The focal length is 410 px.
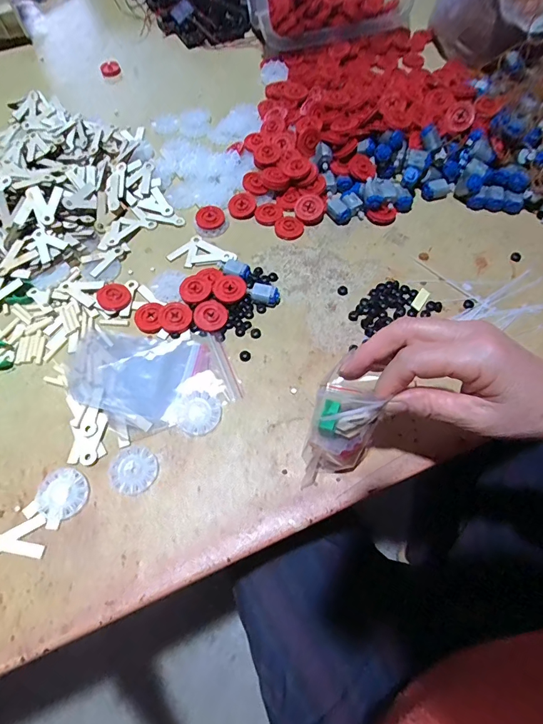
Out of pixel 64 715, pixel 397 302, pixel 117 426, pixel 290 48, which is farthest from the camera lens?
pixel 64 715

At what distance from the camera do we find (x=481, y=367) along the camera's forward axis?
23.7 cm

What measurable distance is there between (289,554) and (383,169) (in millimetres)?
447

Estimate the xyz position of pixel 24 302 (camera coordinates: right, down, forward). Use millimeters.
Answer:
(-255, -61, 424)

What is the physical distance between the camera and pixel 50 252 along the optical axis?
42.9 centimetres

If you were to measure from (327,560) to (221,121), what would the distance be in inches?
21.69

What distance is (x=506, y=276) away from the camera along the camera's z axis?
42.9 centimetres

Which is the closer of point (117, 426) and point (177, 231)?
point (117, 426)

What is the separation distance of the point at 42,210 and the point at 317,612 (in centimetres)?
49.2

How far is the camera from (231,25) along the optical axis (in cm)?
64.2

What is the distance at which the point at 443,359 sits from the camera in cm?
24.4

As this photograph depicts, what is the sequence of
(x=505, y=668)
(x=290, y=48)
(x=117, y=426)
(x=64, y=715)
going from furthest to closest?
(x=64, y=715)
(x=290, y=48)
(x=117, y=426)
(x=505, y=668)

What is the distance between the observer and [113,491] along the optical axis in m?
0.339

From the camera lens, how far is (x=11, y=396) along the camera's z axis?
0.382 metres

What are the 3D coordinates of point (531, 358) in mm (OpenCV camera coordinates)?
(152, -2, 240)

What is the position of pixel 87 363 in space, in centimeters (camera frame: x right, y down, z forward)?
(-17.6, 0.1, 39.0)

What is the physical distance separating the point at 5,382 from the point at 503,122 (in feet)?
1.954

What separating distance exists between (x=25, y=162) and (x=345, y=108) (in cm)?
39.0

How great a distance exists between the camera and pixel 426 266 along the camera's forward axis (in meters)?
0.438

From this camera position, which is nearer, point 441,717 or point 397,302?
point 441,717

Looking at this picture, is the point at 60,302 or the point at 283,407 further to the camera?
the point at 60,302

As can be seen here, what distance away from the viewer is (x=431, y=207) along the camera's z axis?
476mm

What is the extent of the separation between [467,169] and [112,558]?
534 mm
